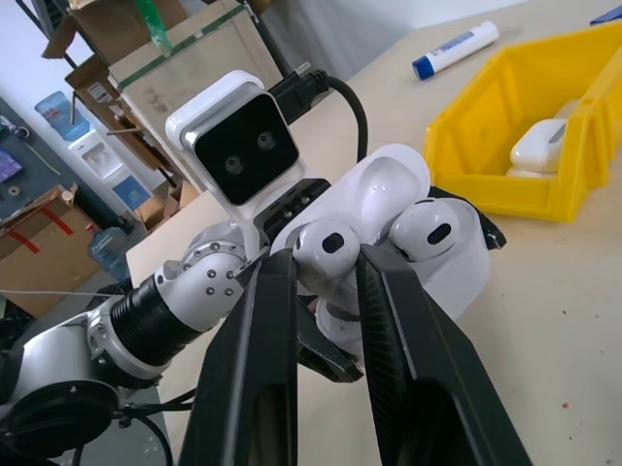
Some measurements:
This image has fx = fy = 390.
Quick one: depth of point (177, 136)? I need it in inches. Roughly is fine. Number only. 7
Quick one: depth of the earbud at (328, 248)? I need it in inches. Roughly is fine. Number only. 4
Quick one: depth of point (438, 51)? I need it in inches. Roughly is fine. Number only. 25
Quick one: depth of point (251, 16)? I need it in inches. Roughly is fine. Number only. 44
